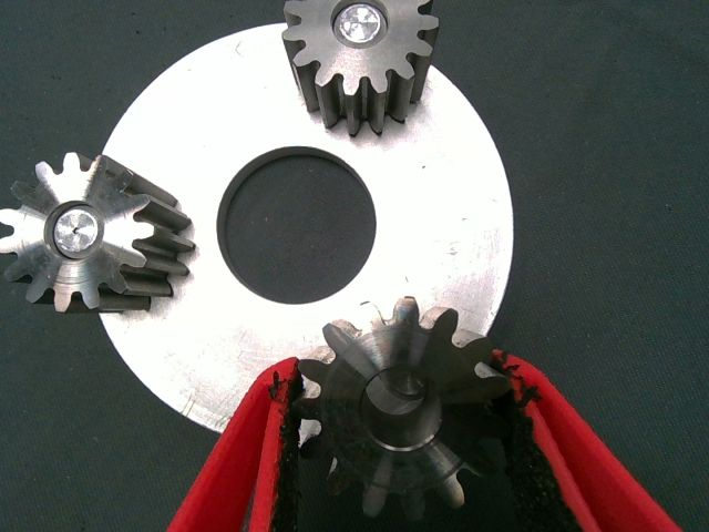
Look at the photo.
Could you figure out which of the smaller gear at (404,426) and the spot at pixel (666,135) is farther away?
spot at pixel (666,135)
Is the spot at pixel (553,494) at a shallower depth than the spot at pixel (569,379)? Reply YES or NO.
YES.
Is the spot at pixel (502,437) nearer to the point the photo was taken from than the spot at pixel (624,335)? Reply YES or NO.
YES.
Give the depth of the spot at pixel (456,390) relative to the camera. [cm] Leave out the unit.
8.0
is the spot at pixel (474,43) closer than 6 centimetres to the camera
Reply YES or NO.
NO.
